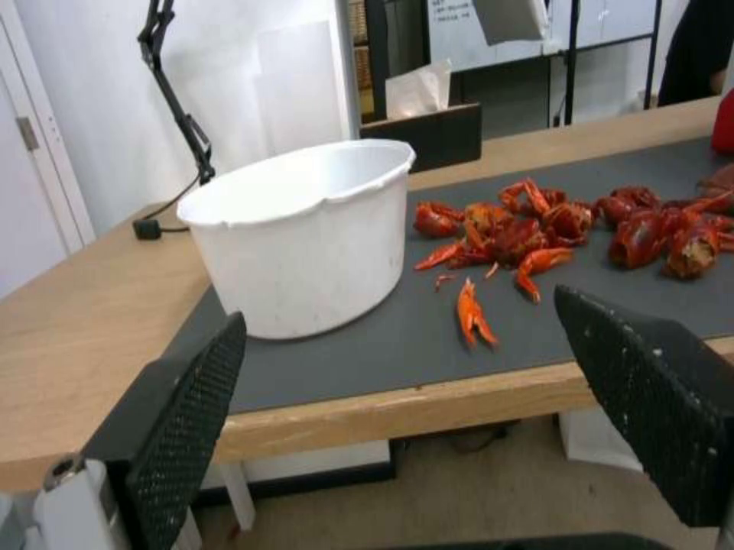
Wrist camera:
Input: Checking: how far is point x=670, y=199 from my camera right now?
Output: About 476 millimeters.
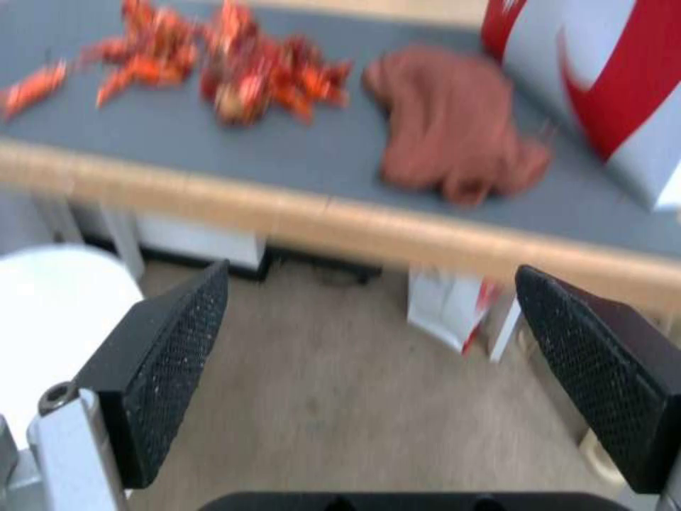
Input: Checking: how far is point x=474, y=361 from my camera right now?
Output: About 1080 millimeters.
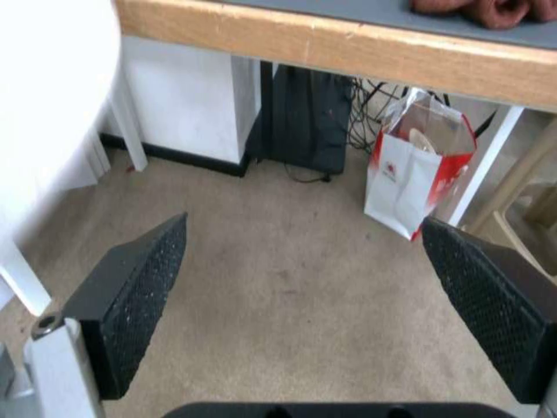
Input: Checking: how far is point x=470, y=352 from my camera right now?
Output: About 851 millimeters.
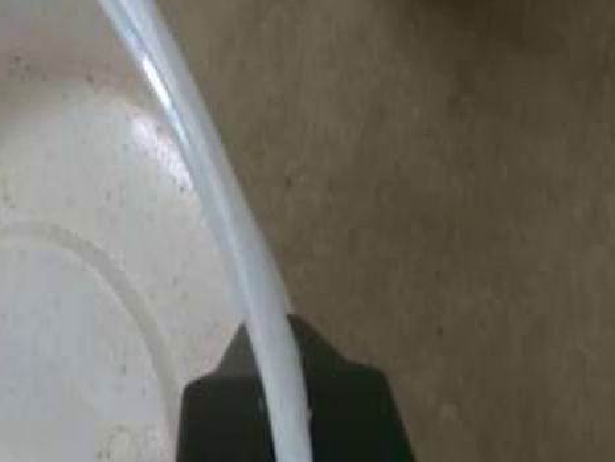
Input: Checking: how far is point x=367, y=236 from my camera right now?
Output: About 713 millimeters.
